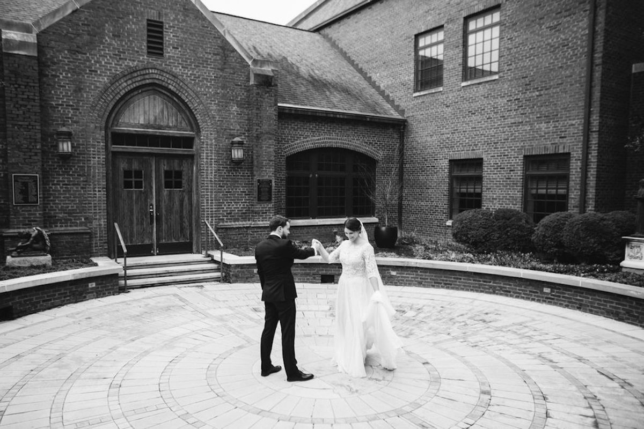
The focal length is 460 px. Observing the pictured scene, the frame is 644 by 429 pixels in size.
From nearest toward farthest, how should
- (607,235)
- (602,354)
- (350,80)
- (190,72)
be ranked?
(602,354)
(607,235)
(190,72)
(350,80)

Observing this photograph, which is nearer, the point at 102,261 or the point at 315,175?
the point at 102,261

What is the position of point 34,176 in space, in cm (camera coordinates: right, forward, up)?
(-628, 995, 83)

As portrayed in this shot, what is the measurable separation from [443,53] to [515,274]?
9.11 m

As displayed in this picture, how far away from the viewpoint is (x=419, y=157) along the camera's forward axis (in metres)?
16.5

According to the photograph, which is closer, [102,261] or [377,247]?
[102,261]

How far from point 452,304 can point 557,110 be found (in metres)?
6.82

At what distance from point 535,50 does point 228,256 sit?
33.5 ft

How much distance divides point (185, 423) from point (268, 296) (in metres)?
1.56

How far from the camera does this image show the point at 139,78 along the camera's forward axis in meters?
11.3

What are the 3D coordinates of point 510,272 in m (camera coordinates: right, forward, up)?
(3.98, 9.61, -1.23)

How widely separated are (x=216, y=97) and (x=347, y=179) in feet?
18.2

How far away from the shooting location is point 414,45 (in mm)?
16688

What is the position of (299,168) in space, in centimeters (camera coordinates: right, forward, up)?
(-73, 1497, 151)

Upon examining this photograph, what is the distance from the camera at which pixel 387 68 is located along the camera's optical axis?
17.9 meters

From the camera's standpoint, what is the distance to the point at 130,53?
11102 mm

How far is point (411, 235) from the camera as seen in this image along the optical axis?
16531mm

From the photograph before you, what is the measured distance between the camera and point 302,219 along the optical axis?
15109mm

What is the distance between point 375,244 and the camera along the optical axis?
51.2 ft

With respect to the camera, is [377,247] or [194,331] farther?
[377,247]

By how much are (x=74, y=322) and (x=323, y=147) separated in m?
9.55

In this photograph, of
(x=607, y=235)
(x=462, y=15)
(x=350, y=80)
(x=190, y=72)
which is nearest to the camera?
(x=607, y=235)

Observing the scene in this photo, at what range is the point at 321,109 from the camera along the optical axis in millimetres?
14742
